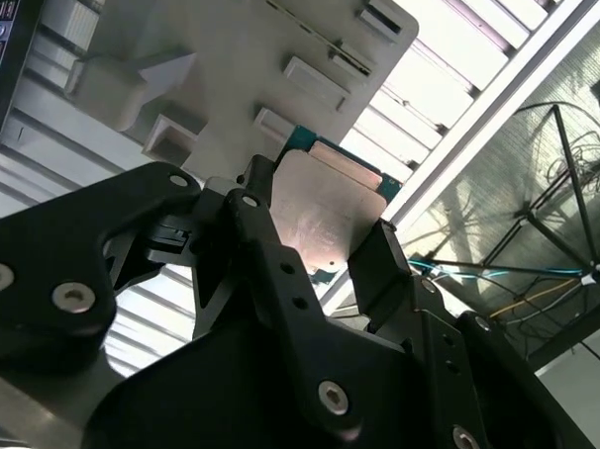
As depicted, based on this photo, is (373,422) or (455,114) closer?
(373,422)

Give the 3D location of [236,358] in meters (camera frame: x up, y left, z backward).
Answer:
(-0.024, 0.011, -0.069)

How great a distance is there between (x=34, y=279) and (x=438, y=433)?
7.0 cm

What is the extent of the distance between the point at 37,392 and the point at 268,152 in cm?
31.2

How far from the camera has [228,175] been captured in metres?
0.36

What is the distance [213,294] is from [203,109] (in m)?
0.27

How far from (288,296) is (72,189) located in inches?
14.62

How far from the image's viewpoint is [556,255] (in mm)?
1392

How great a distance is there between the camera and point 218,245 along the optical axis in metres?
0.11

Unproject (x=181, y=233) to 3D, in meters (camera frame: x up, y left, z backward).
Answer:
(-0.002, 0.031, -0.102)

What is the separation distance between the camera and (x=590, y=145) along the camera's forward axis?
1218mm

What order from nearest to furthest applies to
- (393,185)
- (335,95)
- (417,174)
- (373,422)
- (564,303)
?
(373,422)
(393,185)
(335,95)
(417,174)
(564,303)

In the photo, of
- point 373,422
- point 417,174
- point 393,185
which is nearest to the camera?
point 373,422

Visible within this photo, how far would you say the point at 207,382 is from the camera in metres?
0.06

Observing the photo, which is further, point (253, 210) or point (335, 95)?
point (335, 95)

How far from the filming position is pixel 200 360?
66 mm

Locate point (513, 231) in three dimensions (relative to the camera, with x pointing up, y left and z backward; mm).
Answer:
(-25, -721, -1327)

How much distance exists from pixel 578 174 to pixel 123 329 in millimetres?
1395

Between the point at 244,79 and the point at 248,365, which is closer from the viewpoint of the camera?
the point at 248,365

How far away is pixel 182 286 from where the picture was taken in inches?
16.90

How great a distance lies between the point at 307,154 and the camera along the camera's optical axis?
13.3 cm

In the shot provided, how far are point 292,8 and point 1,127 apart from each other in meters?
0.27

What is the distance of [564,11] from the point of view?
310mm
